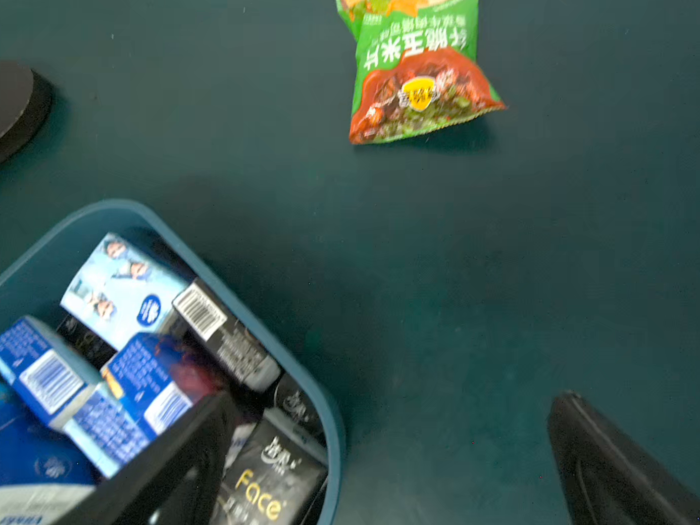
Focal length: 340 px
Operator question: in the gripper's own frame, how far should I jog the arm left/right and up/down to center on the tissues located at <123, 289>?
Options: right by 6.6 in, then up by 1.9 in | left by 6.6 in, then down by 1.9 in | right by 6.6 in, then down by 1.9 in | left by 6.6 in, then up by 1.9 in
left by 6.6 in, then down by 1.9 in
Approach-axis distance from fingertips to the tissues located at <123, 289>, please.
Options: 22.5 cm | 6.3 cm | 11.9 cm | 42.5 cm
11.9 cm
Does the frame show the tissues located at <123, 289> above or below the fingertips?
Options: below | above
above
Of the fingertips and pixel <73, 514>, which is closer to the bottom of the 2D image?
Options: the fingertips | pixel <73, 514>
pixel <73, 514>
